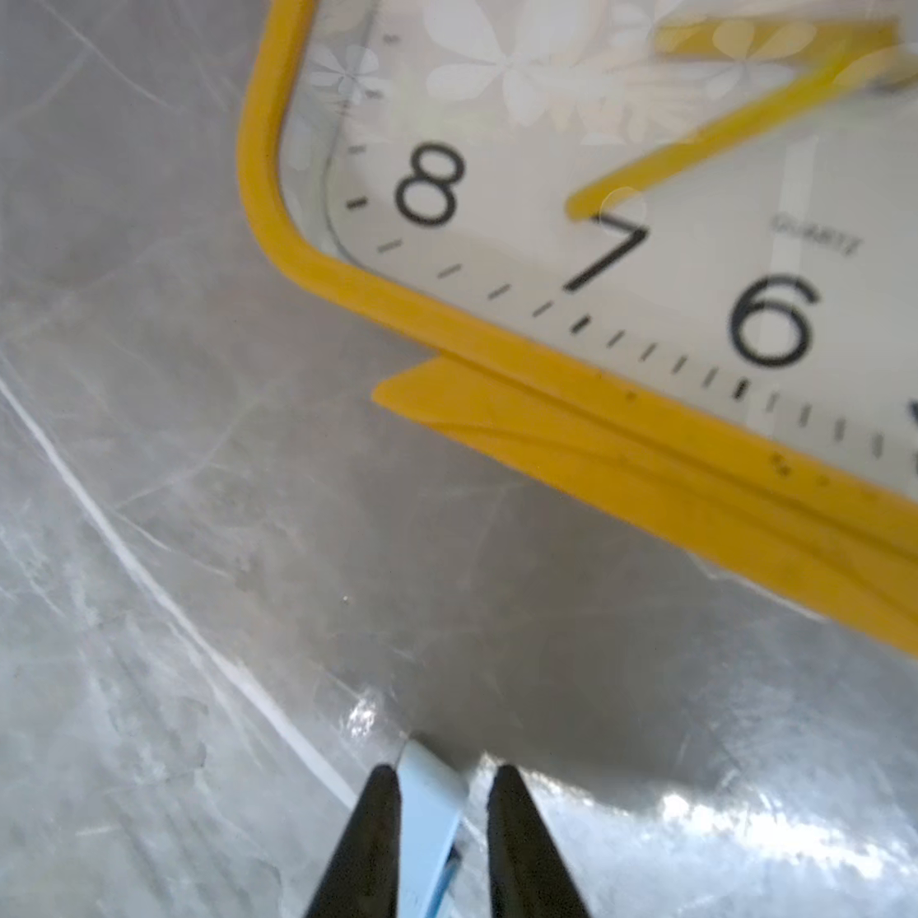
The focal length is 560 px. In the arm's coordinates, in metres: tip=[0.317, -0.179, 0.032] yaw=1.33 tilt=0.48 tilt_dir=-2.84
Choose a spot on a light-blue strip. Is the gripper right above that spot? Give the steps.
Light-blue strip: pixel (426, 846)
Spot straight below the gripper: (468, 736)
Error right in the picture ≈ -0.008 m
Error up in the picture ≈ -0.022 m
Picture right, in the arm's axes = (cos(yaw), sin(yaw)) = (cos(1.33), sin(1.33)) = (0.238, 0.971)
Picture up, in the arm's axes = (-sin(yaw), cos(yaw)) = (-0.971, 0.238)
Move = error right · picture right + error up · picture up = -0.008 · (0.238, 0.971) + (-0.022) · (-0.971, 0.238) = (0.019, -0.013) m
New position = tip + move = (0.317, -0.179) + (0.019, -0.013) = (0.336, -0.192) m
Distance to move = √(0.019² + (-0.013)²) = 0.023 m
Lined up (within 0.02 m)? 0.023 ≥ 0.02, so no
